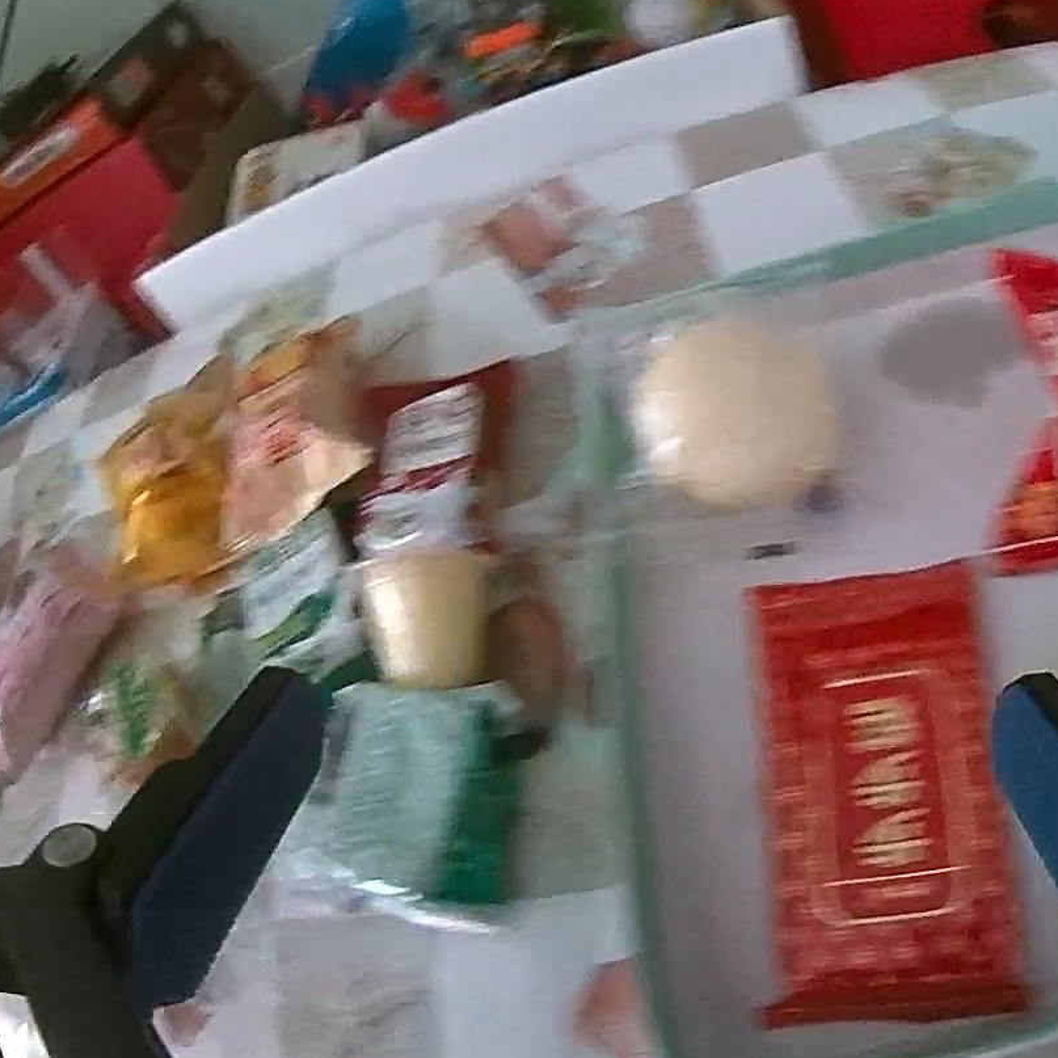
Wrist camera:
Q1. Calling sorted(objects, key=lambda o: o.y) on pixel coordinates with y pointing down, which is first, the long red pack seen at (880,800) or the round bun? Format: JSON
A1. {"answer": "the round bun"}

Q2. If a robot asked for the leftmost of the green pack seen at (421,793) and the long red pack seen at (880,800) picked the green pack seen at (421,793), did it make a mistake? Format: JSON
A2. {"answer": "no"}

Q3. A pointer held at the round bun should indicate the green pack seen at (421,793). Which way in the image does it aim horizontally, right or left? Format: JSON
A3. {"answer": "left"}

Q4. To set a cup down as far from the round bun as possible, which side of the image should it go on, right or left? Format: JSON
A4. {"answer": "left"}

